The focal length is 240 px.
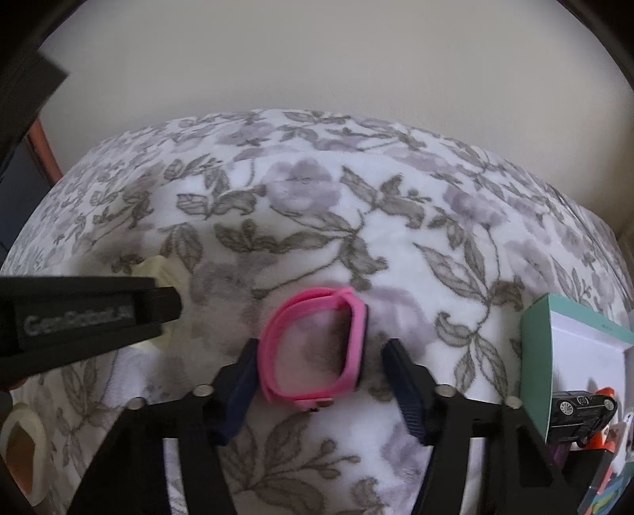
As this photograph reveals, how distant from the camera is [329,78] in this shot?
0.256 metres

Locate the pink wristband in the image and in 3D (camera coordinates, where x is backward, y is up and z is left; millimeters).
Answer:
(312, 349), at (-123, -36, 4)

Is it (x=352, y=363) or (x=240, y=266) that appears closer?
(x=352, y=363)

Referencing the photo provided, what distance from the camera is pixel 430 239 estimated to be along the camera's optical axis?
0.160 metres

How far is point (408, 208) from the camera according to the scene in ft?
0.574

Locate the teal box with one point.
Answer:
(535, 356)

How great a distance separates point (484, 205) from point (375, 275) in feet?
0.464

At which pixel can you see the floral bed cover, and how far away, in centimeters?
(317, 206), 17.6 centimeters

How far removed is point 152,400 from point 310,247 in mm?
139

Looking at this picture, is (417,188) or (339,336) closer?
(339,336)

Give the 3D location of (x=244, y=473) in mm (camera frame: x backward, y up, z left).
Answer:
(-87, -95, 38)

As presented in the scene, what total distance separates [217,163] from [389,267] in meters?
0.205

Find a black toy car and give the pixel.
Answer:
(583,406)

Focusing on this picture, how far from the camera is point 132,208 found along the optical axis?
19.1 centimetres

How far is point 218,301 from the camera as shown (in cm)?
13.7

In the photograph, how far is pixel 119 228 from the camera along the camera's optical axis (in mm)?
177

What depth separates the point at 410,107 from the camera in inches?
10.20

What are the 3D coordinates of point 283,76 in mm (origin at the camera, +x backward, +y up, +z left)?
(-266, 301, 56)

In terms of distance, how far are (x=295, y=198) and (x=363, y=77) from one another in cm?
23.4

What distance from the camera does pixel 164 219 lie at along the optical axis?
176 mm

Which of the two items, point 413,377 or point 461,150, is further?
point 461,150
